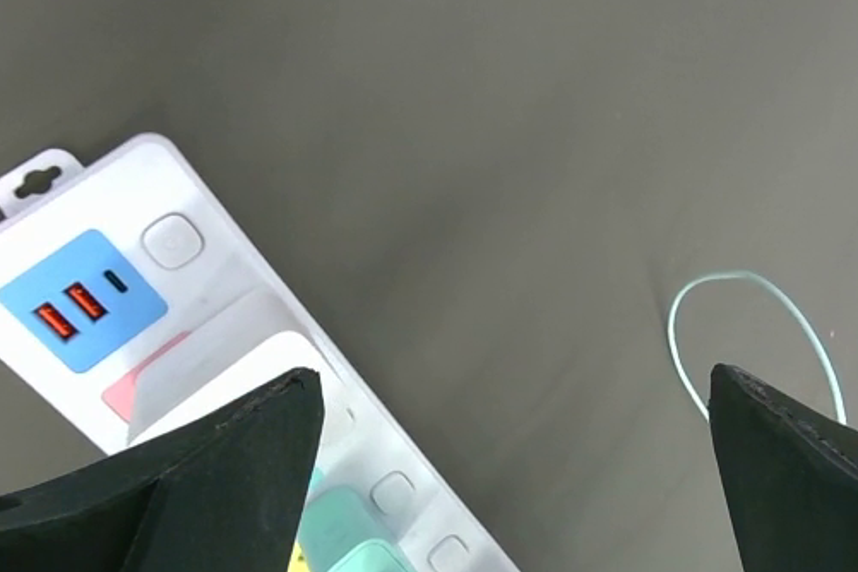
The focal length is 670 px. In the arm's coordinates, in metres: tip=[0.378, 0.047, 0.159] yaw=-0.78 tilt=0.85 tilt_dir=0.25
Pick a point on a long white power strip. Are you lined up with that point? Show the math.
Long white power strip: at (120, 291)
Spot straight below the gripper: (340, 295)
Gap right in the picture ≈ -0.077 m
Gap up in the picture ≈ 0.012 m
Picture right, in the arm's axes = (cos(yaw), sin(yaw)) = (cos(-0.78), sin(-0.78)) = (0.711, -0.703)
Picture up, in the arm's axes = (-sin(yaw), cos(yaw)) = (0.703, 0.711)
Move = gap right · picture right + gap up · picture up = -0.077 · (0.711, -0.703) + 0.012 · (0.703, 0.711) = (-0.046, 0.063) m
Goal = tip + move = (0.378, 0.047) + (-0.046, 0.063) = (0.332, 0.110) m
Length of the move = √((-0.046)² + 0.063²) = 0.078 m
Lined up (within 0.02 m)? 0.078 ≥ 0.02, so no
